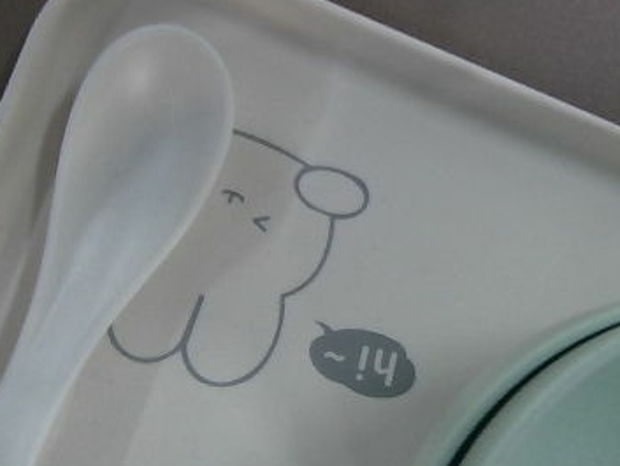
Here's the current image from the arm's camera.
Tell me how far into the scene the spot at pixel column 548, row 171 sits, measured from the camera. 212 mm.
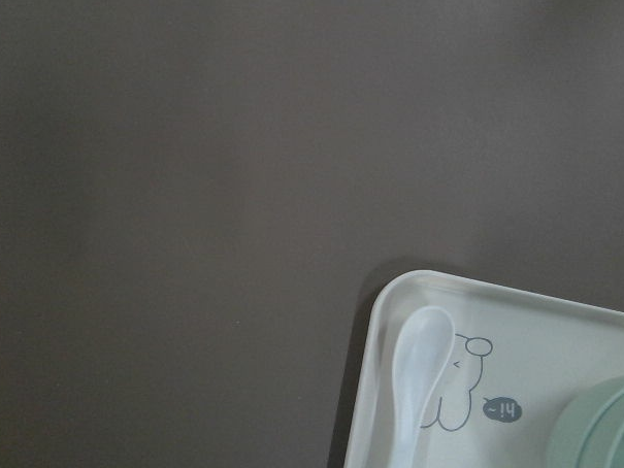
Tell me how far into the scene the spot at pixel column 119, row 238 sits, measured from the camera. 283 mm.
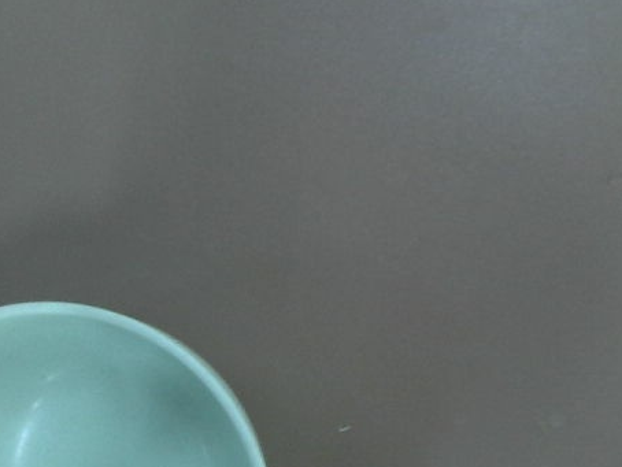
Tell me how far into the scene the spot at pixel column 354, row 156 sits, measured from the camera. 244 mm.
